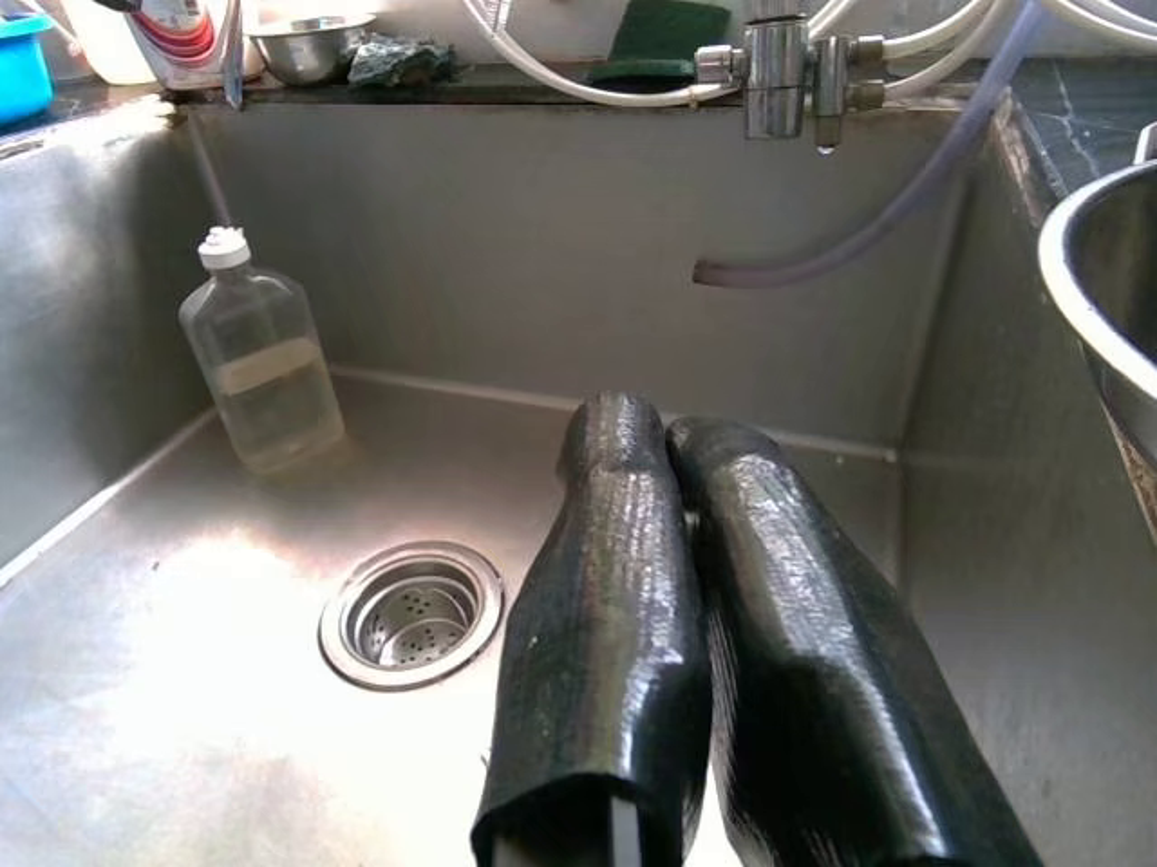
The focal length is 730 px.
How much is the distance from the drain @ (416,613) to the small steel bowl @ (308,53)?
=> 0.372 m
